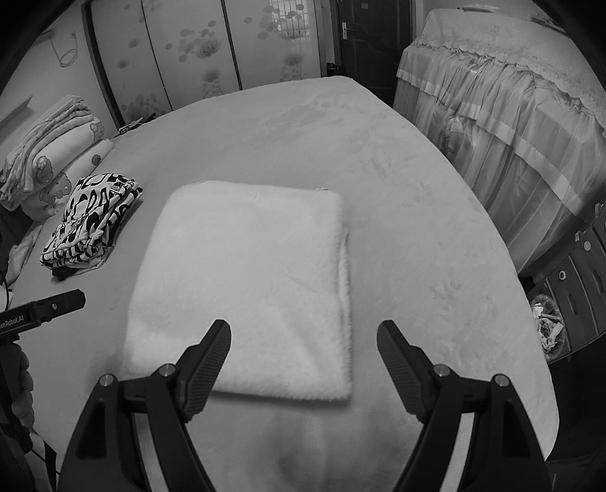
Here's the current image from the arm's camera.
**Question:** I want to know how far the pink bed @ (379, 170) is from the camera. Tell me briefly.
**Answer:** Its depth is about 40.4 centimetres.

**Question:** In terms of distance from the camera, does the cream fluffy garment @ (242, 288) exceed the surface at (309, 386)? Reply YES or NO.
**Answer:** YES

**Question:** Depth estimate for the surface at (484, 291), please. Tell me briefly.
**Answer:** Looks like 24.2 centimetres.

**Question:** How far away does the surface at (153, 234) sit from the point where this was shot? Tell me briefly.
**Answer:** Its depth is about 28.8 centimetres.

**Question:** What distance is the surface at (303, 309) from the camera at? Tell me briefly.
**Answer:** The depth is 23.2 centimetres.

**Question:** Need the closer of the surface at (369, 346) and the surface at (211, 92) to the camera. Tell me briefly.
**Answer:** The surface at (369, 346) is in front.

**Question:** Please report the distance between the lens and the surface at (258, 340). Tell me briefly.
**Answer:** Close to 21.4 centimetres.

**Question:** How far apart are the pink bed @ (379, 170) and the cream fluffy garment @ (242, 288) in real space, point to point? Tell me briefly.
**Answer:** Roughly 33.3 centimetres in a straight line.

